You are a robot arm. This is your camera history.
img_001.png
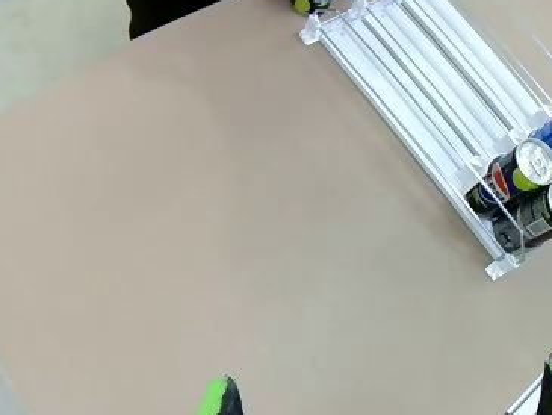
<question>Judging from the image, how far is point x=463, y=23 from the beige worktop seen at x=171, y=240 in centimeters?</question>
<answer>Roughly 49.6 cm.</answer>
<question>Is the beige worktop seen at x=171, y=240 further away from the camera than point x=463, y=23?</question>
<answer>No.</answer>
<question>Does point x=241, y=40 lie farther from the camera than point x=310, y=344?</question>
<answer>Yes.</answer>
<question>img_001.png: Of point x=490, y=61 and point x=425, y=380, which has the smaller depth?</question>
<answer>I'd say point x=425, y=380.</answer>
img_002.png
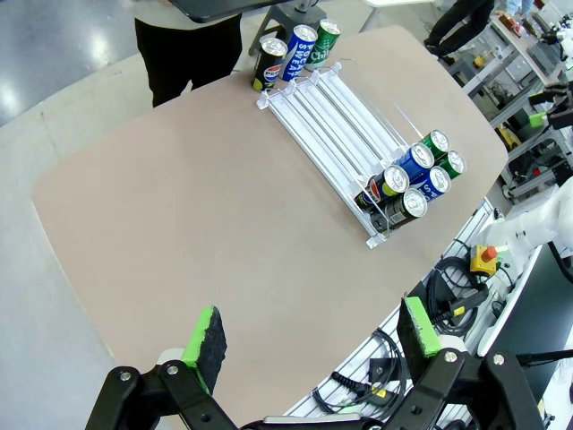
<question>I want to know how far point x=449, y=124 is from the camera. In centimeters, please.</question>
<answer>83.1 cm from the camera.</answer>
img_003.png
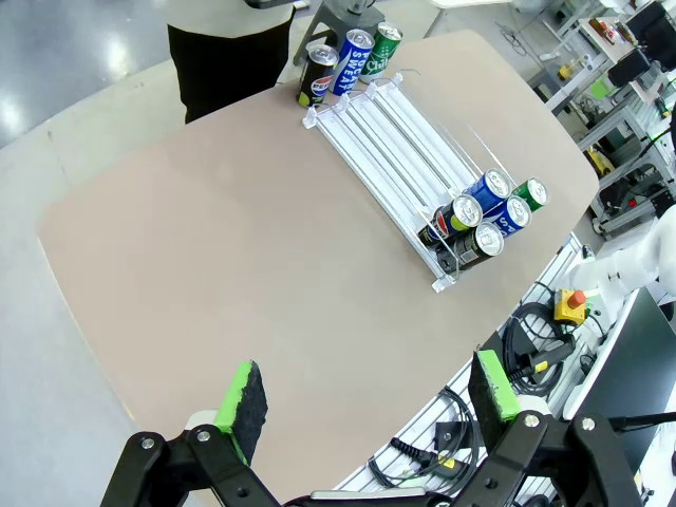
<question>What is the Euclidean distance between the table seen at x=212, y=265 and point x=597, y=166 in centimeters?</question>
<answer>Approximately 258.7 cm.</answer>
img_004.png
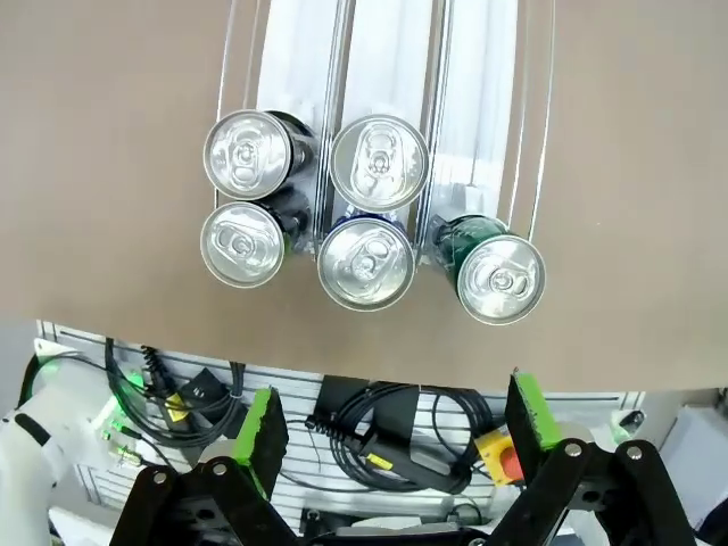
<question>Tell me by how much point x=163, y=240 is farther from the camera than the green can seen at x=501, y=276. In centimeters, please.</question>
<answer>Point x=163, y=240 sits 14.5 cm further back.</answer>
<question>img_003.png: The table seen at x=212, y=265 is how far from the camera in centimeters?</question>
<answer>I'd estimate 52.9 cm.</answer>
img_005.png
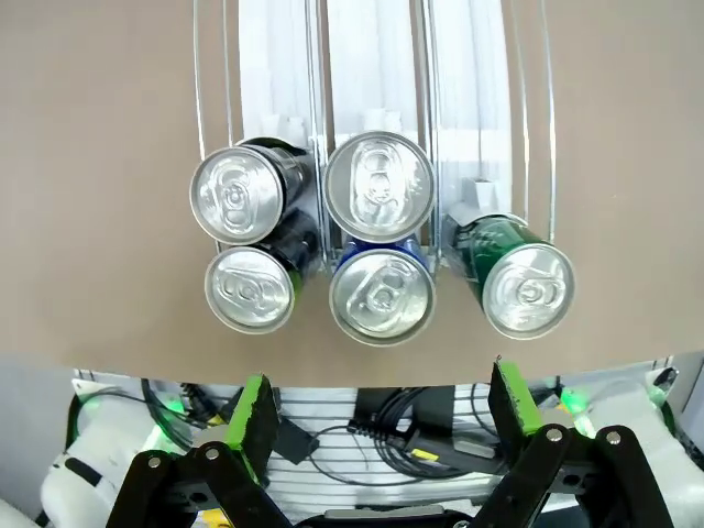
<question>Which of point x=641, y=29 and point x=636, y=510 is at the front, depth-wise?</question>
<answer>It's point x=636, y=510.</answer>
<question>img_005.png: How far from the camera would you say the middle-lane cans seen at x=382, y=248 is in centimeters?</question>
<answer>I'd estimate 18.7 cm.</answer>
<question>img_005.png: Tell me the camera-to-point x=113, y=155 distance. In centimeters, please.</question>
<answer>Maybe 31.9 cm.</answer>
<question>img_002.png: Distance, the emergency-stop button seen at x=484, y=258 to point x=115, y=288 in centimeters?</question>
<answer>Looks like 91.0 cm.</answer>
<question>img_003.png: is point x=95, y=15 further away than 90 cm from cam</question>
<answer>Yes.</answer>
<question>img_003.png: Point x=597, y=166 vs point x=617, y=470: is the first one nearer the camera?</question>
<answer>No.</answer>
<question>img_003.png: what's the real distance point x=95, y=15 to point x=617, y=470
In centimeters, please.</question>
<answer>Approximately 261.7 cm.</answer>
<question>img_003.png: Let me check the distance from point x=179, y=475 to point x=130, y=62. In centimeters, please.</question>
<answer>208.4 cm</answer>
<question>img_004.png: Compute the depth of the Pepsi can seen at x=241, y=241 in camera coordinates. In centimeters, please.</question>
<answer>Somewhere near 23.2 cm.</answer>
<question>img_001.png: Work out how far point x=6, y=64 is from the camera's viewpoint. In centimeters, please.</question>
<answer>The depth is 155.2 cm.</answer>
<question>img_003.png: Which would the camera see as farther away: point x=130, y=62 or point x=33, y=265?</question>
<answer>Point x=130, y=62 lies farther out.</answer>
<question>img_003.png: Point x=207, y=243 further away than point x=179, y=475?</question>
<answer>Yes.</answer>
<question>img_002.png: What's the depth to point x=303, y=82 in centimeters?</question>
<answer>I'd say 68.8 cm.</answer>
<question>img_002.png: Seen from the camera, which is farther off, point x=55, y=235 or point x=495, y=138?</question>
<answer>It's point x=495, y=138.</answer>
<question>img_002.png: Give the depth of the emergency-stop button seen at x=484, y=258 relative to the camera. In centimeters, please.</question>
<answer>Close to 80.5 cm.</answer>
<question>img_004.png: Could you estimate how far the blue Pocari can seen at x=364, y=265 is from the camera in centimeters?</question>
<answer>Estimated at 21.7 cm.</answer>
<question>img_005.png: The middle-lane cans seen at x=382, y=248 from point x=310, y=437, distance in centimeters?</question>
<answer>I'd say 47.7 cm.</answer>
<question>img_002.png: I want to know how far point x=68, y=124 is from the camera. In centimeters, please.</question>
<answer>Looks like 137.1 cm.</answer>
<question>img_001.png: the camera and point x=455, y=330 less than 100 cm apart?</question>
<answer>Yes.</answer>
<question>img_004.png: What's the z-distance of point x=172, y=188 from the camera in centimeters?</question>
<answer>34.7 cm from the camera.</answer>
